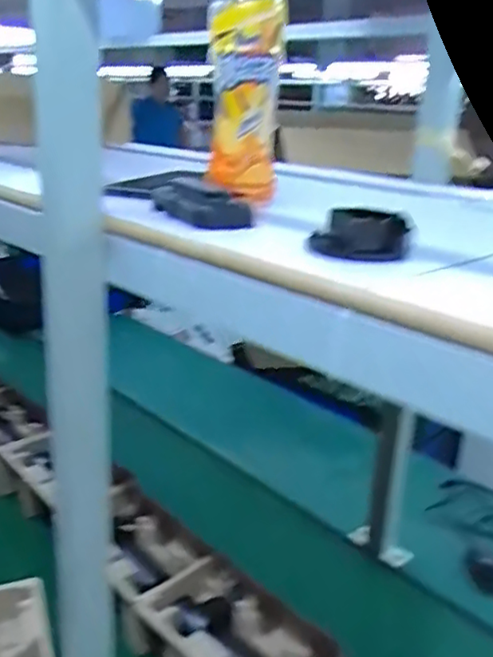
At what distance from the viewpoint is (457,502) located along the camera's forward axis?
1.211 meters

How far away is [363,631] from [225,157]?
100.2 centimetres

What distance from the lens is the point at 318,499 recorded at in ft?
4.187

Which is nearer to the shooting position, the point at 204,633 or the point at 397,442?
the point at 204,633

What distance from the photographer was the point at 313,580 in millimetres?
1286

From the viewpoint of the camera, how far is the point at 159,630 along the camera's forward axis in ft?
2.480

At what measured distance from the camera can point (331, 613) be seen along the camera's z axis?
1.248m

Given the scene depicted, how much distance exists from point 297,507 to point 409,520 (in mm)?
227

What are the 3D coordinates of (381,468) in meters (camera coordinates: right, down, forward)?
(0.216, 0.223, 1.021)

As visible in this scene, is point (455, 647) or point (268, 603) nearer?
point (268, 603)

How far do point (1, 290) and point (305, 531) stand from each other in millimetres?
1394

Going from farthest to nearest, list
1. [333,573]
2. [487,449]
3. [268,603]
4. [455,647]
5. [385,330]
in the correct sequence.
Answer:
1. [487,449]
2. [333,573]
3. [455,647]
4. [268,603]
5. [385,330]

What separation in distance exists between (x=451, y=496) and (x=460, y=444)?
745mm

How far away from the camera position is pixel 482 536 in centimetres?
109.3

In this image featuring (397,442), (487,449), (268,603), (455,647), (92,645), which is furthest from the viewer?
(487,449)

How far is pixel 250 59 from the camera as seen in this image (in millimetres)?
533

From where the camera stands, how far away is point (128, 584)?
842 millimetres

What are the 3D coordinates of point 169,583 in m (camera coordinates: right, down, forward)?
(-0.100, 0.331, 0.831)

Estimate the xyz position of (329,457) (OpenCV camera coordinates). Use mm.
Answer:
(166, 259, 1281)

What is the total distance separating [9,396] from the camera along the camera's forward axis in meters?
1.287

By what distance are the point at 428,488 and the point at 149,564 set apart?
1.951ft

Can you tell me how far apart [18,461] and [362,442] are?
65.3 centimetres

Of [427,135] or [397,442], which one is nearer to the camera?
[427,135]
